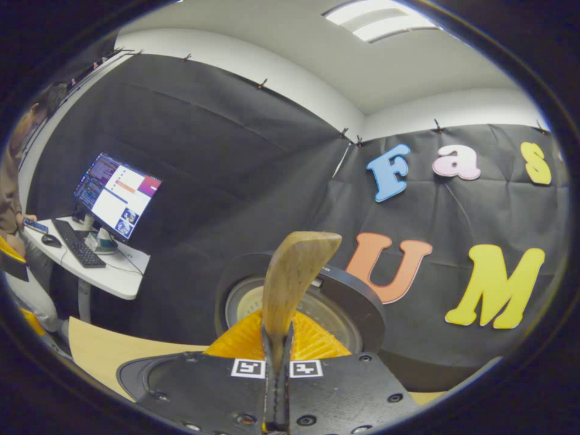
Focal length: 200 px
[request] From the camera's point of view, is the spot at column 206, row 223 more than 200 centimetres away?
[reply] no
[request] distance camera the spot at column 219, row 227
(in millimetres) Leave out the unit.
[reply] 944
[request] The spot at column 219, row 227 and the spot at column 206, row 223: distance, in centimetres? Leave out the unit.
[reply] 7.4
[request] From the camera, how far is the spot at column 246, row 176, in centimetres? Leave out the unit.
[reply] 102.9
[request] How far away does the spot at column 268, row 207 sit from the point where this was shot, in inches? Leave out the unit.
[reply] 39.4
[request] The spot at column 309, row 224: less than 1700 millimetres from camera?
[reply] yes
